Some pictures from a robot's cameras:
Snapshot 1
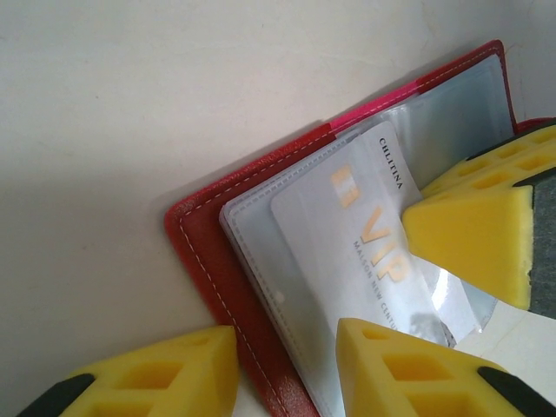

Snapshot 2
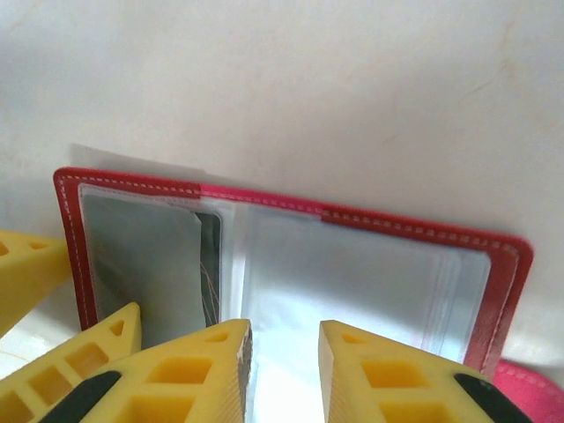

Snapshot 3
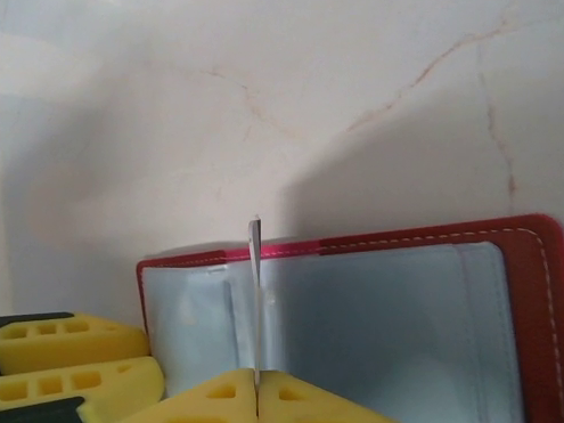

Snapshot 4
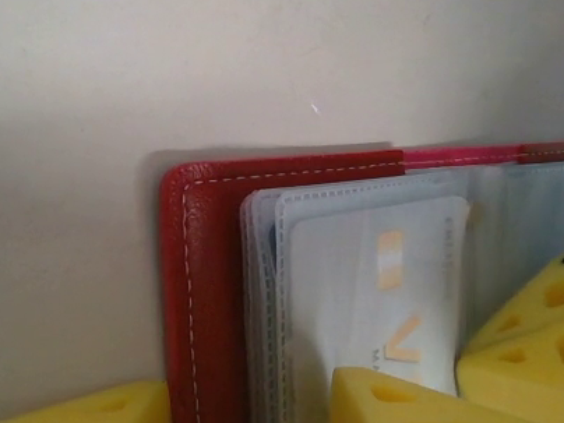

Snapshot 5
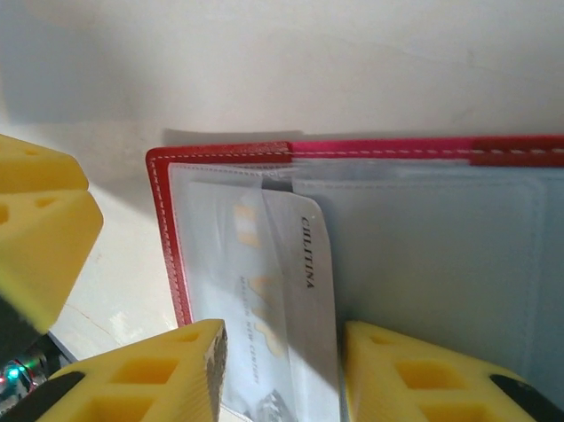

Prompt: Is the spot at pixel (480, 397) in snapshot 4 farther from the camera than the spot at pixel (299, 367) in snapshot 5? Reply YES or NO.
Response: YES

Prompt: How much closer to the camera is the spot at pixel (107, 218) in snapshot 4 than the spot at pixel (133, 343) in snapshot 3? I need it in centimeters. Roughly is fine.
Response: 11 centimeters

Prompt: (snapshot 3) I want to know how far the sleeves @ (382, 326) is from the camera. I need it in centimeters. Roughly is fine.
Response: 12 centimeters

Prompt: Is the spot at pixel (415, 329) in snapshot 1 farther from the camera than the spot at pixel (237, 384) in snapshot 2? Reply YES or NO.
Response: YES

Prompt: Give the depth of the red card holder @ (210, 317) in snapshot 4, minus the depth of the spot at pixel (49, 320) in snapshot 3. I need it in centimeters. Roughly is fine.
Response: -10 centimeters

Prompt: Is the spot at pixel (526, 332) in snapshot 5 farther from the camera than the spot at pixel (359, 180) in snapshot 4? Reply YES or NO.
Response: NO

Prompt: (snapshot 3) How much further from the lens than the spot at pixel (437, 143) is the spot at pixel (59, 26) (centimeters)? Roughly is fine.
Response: 14 centimeters

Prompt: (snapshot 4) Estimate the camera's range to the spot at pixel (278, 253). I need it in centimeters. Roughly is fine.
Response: 9 centimeters

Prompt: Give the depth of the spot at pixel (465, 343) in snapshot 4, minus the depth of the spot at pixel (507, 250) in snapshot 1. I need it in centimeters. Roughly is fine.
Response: 4 centimeters

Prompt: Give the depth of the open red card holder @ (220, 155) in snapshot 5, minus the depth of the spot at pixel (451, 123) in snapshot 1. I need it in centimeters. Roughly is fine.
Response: -3 centimeters

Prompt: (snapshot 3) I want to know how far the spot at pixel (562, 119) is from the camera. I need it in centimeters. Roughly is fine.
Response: 9 centimeters

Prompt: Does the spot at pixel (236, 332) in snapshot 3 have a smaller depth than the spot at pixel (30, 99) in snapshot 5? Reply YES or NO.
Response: YES

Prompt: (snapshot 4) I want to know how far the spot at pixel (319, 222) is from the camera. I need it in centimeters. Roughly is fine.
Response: 9 centimeters

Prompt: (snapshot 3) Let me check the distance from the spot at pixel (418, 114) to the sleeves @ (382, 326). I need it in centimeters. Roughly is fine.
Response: 6 centimeters

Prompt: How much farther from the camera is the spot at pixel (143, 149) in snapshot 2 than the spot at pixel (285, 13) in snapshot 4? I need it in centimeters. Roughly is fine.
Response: 3 centimeters

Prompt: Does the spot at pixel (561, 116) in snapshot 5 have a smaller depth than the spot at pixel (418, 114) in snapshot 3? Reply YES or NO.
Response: YES

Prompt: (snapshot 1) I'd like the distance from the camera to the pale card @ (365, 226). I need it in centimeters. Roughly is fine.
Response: 11 centimeters

